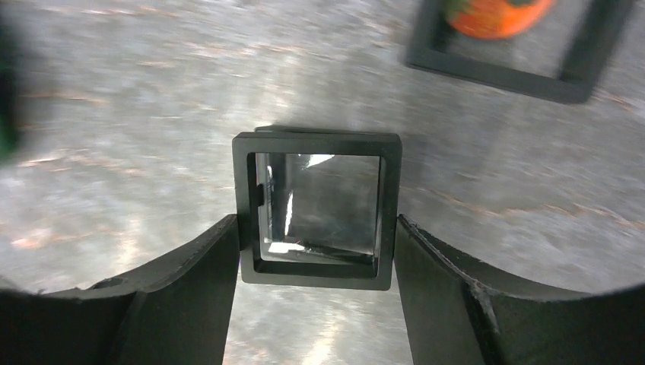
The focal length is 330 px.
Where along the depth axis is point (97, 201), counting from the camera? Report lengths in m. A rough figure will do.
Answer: 0.21 meters
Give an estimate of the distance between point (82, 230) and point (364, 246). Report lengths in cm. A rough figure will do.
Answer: 19 centimeters
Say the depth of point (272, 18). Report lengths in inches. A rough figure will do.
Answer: 6 inches
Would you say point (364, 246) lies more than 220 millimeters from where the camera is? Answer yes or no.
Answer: no
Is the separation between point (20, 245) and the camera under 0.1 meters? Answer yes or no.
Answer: no
